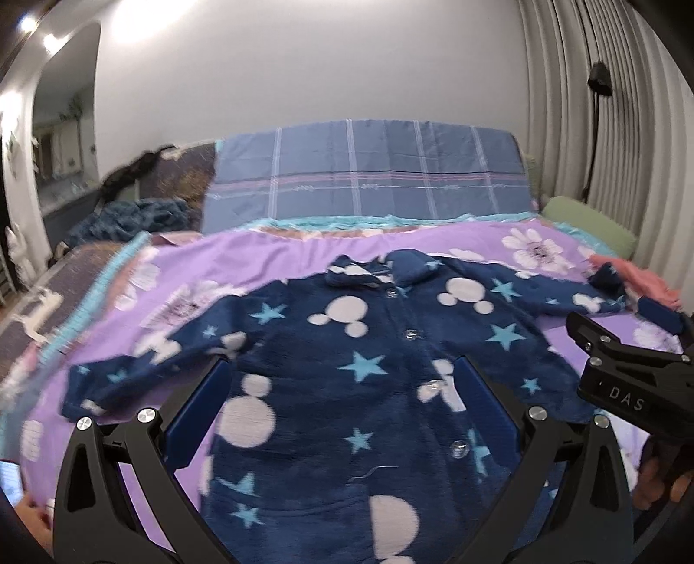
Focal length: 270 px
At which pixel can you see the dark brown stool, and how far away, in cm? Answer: Not visible.
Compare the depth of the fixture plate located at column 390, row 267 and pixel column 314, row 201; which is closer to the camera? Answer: Not found.
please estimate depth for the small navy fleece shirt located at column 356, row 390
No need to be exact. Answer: About 27 centimeters.
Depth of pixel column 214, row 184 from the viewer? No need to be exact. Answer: About 93 centimeters.
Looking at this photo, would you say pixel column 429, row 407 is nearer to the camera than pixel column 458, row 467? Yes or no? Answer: No.
